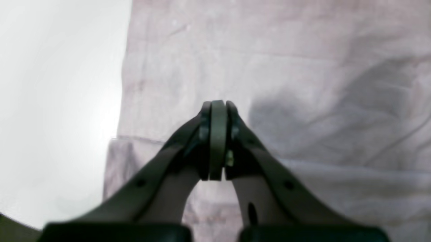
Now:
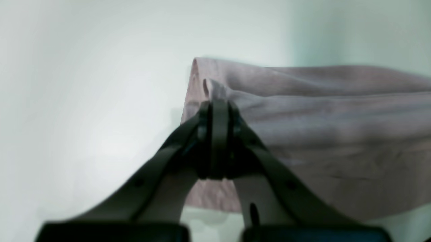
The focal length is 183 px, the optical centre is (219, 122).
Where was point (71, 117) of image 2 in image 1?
[53, 47]
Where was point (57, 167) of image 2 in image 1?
[33, 92]
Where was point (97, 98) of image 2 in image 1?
[78, 32]
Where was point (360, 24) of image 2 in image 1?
out of view
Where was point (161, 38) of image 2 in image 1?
out of view
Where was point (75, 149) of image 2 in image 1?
[51, 77]
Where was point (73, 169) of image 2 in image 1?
[46, 97]
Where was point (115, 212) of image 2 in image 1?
on the gripper
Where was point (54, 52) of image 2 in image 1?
out of view
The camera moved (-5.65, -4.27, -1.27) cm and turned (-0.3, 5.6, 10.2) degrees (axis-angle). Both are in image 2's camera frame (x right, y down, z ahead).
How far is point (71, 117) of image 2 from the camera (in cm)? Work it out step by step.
Same point in image 1: (53, 47)
Lens distortion: small
With the camera's turn undone = (53, 47) rotated by (0.3, -5.6, -10.2) degrees = (4, 73)
Disparity in x = 4 − 71 = -67 px
Pixels from centre = 4 − 219 = -215 px
Depth = (focal length × move right − pixels from centre × move ahead) ÷ disparity = (183 × (-5.65) − (-215) × (-1.27)) ÷ (-67) = (-1033.95 − 273.05) ÷ (-67) = -1307 ÷ (-67) = 19.5 cm
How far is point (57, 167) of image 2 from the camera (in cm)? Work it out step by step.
Same point in image 1: (33, 92)
Lens distortion: small
With the camera's turn undone = (33, 92) rotated by (0.3, -5.6, -10.2) degrees = (-10, 127)
Disparity in x = -10 − 57 = -67 px
Pixels from centre = -10 − 219 = -229 px
Depth = (focal length × move right − pixels from centre × move ahead) ÷ disparity = (183 × (-5.65) − (-229) × (-1.27)) ÷ (-67) = (-1033.95 − 290.83) ÷ (-67) = -1324.78 ÷ (-67) = 19.8 cm
